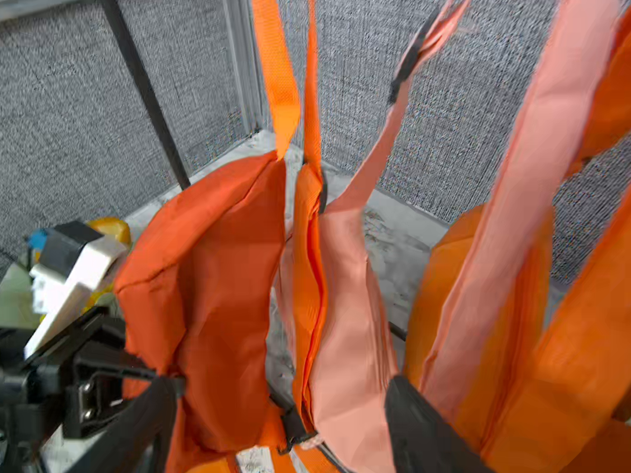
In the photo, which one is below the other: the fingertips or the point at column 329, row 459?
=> The point at column 329, row 459.
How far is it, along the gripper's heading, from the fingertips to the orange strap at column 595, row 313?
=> Roughly 0.024 meters.
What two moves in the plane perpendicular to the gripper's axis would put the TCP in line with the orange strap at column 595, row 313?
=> 0.113 meters to the right / 0.011 meters up.
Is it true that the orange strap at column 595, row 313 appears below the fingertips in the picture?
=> No.
